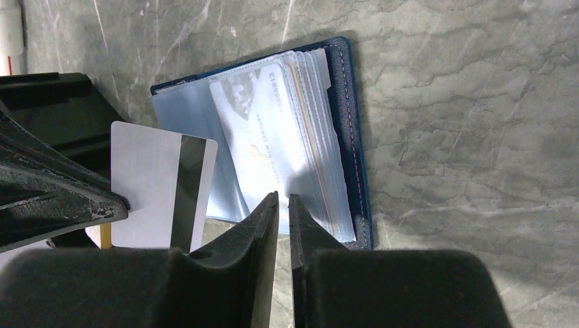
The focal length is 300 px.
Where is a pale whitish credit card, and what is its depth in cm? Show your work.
Position in the image: (162, 160)
Opposite edges: (111, 183), (208, 193)
Size in pixels = sqrt((208 - 111)^2 + (193 - 183)^2) = 98 px
Physical size ≈ 5.4 cm
Depth = focal length * physical size / size in pixels = 300 * 5.4 / 98 = 16.5 cm
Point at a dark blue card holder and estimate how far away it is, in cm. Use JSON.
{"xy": [343, 95], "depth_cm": 12.9}
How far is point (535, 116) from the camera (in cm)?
9.6
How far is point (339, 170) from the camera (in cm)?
13.8
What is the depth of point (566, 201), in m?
0.098
